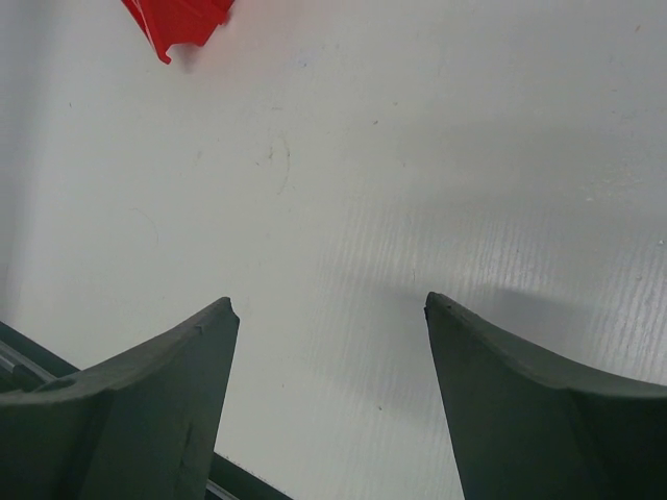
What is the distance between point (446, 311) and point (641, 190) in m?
0.149

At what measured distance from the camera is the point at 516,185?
228 millimetres

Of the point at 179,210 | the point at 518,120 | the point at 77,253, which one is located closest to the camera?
the point at 518,120

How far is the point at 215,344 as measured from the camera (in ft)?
0.393

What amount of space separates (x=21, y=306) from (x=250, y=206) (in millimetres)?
354

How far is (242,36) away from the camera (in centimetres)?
33.4

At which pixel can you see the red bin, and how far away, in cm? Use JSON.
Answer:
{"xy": [177, 21], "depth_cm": 31.8}

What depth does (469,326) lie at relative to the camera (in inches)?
4.22

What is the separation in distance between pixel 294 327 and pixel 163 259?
0.151 meters

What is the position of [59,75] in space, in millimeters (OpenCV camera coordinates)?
(-325, -212, 472)

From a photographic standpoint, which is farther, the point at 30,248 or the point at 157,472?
the point at 30,248

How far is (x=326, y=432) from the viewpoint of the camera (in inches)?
10.64

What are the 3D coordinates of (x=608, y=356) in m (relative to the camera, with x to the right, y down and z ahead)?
(0.138, 0.052, 0.201)

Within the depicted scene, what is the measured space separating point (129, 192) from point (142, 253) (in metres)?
0.065

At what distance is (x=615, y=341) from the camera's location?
0.657 feet

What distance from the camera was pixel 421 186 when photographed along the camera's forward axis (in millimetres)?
254

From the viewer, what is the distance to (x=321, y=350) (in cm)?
27.7

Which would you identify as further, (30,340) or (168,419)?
(30,340)
